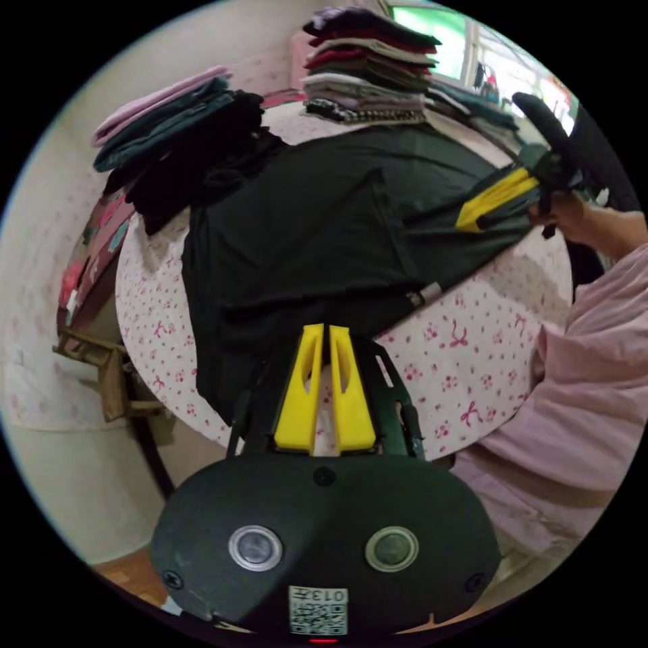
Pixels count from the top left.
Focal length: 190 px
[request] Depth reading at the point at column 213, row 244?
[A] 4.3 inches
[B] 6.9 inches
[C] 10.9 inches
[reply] C
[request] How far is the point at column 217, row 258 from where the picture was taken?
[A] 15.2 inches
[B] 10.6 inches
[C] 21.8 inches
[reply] B
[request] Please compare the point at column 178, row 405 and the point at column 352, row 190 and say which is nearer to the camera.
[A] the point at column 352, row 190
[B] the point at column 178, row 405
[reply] B
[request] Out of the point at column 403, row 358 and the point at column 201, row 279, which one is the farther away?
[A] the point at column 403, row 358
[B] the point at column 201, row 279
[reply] B
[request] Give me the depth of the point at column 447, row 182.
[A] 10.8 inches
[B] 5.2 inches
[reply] A
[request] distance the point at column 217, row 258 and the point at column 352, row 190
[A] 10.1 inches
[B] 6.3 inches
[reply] A
